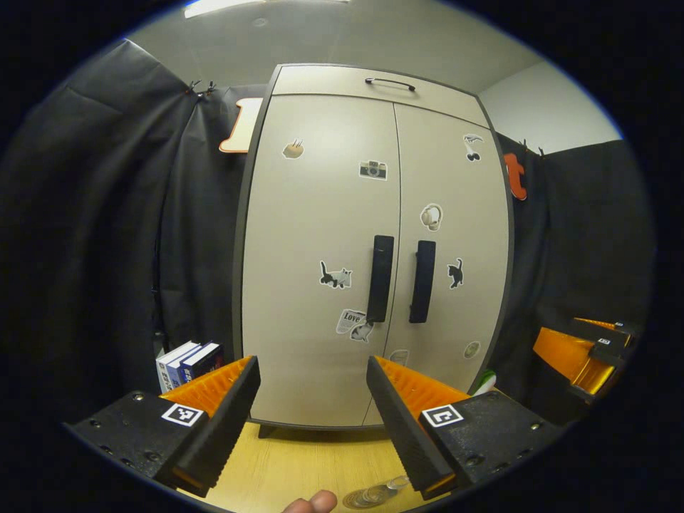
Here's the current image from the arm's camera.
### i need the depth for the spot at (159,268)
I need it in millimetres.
565

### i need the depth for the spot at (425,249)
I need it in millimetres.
334

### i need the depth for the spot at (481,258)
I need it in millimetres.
363

